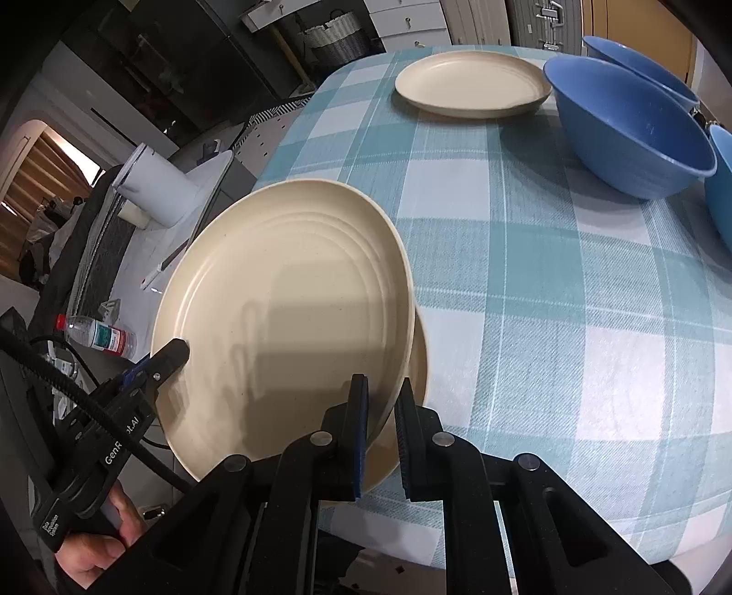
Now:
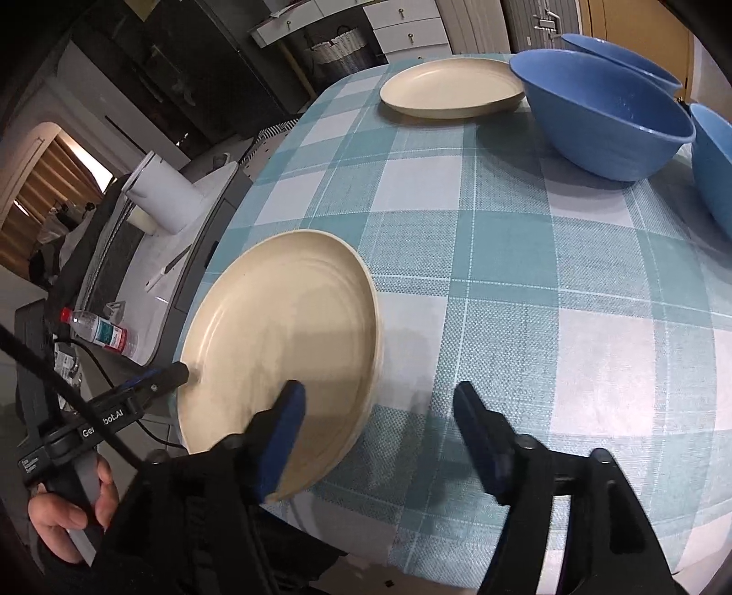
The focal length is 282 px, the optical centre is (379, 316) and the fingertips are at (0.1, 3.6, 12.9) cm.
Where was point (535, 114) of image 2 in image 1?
[563, 123]
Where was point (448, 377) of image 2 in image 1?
[487, 392]
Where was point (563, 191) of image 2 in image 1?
[588, 204]
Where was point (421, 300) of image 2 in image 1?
[459, 316]
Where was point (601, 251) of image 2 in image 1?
[623, 269]
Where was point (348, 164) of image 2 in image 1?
[366, 161]
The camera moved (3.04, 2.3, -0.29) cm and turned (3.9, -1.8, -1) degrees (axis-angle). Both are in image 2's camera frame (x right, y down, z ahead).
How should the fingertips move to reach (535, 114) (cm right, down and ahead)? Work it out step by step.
Match in image 1: (563, 123)
Lens distortion: too large to triangulate
Estimated depth ~ 15.9 cm
Right of the camera ~ 12.8 cm
Down from the camera ~ -16.6 cm
Offset = (right, down, depth) - fingertips = (12.8, -16.6, 15.9) - (0.1, 3.6, 12.9) = (12.7, -20.2, 3.0) cm
If I closed now, would that point be between the fingertips? no
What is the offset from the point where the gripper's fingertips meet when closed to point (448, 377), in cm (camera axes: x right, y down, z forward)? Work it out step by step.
Match in image 1: (487, 392)
Lens distortion: too large to triangulate
Estimated depth ~ 15.5 cm
Right of the camera ~ 4.0 cm
Down from the camera ~ 3.5 cm
Offset = (right, down, depth) - fingertips = (4.0, 3.5, 15.5) - (0.1, 3.6, 12.9) = (3.9, -0.1, 2.6) cm
If I closed now, would that point be between the fingertips? no
